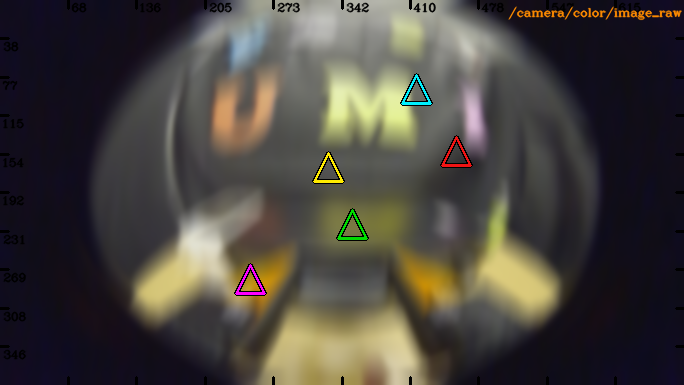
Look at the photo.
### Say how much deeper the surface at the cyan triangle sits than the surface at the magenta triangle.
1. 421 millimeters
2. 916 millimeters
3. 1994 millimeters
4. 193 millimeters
1.

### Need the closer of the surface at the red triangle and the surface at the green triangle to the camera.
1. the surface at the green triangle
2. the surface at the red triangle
1.

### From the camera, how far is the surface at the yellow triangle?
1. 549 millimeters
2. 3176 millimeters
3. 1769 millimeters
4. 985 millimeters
1.

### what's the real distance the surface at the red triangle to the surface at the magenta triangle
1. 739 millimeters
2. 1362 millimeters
1.

